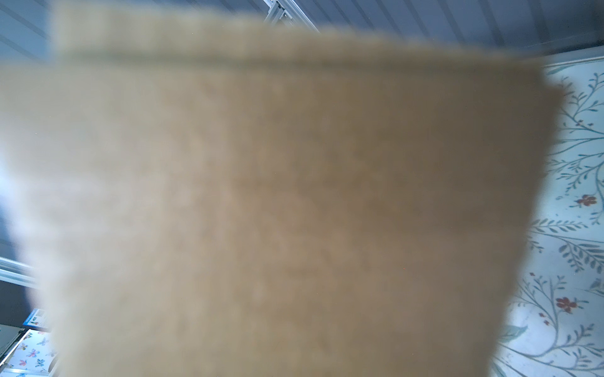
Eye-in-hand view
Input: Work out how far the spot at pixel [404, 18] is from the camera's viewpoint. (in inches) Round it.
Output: 18
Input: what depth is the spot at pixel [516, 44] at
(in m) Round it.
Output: 0.38
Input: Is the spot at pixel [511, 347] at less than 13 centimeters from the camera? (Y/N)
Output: N.
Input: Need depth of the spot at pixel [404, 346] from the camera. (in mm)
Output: 89
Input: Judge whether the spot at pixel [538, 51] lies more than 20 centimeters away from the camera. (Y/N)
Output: Y.
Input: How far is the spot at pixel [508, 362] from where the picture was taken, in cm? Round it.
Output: 23
